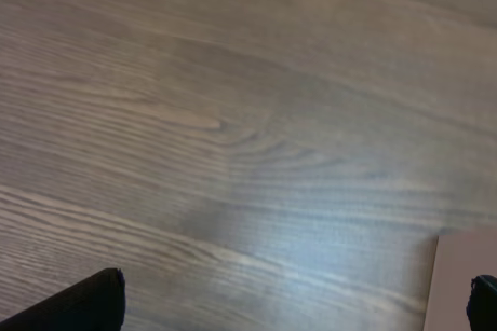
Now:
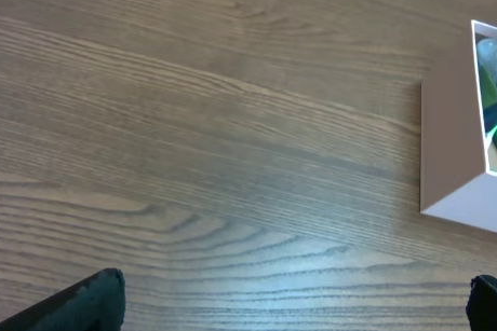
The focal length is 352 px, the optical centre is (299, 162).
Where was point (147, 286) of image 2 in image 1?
out of view
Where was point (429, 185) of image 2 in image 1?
out of view
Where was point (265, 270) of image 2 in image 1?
out of view
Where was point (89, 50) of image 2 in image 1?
[42, 209]
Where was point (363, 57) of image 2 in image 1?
[371, 198]
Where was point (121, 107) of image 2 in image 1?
hidden
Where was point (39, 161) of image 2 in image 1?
out of view
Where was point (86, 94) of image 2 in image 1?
[37, 274]
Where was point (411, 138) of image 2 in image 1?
[412, 319]
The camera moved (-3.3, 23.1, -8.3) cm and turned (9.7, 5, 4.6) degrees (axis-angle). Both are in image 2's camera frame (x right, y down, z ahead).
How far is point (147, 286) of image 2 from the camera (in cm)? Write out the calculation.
Same point in image 1: out of view, so can't triangulate
Depth by eye ≈ 27.7 cm
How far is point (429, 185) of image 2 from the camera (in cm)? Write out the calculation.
Same point in image 1: out of view, so can't triangulate
Depth by eye ≈ 35.8 cm
